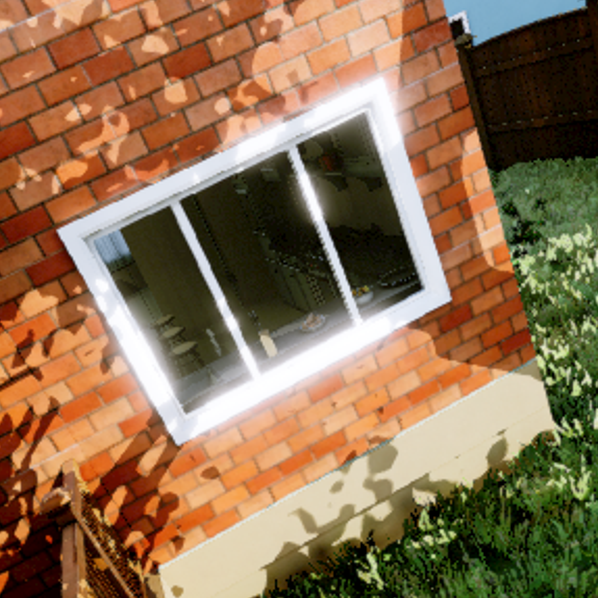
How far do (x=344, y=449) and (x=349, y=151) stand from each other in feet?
7.69

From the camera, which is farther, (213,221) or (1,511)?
(213,221)

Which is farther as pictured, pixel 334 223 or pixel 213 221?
pixel 213 221

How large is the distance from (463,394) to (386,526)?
3.56 feet

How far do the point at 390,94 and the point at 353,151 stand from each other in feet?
4.23

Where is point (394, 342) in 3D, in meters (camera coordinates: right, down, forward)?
(0.63, 0.32, 4.39)

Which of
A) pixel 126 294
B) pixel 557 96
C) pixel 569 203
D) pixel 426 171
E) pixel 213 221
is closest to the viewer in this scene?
pixel 426 171

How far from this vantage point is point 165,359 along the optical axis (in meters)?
7.76

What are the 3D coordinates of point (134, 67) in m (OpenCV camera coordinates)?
(-0.84, -1.13, 3.68)

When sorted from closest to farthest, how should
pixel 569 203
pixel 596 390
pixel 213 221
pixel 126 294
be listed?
pixel 596 390, pixel 213 221, pixel 569 203, pixel 126 294

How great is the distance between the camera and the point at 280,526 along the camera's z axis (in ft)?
14.2

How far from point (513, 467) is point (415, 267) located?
156 centimetres

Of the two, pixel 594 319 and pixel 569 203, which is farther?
pixel 569 203

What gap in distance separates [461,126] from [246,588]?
3282 mm

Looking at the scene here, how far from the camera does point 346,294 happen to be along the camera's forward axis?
4.24m

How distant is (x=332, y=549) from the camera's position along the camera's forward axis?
4469 millimetres

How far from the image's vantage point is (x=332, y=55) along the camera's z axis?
400 centimetres

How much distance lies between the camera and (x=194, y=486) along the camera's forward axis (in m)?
4.08

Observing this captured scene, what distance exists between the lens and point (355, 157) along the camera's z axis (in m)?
5.44

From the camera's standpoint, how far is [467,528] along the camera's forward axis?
14.4 feet

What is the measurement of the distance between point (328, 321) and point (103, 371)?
4.96 feet

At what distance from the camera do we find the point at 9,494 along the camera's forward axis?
372 cm

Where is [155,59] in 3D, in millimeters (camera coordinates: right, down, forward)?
(-739, -1180, 3707)
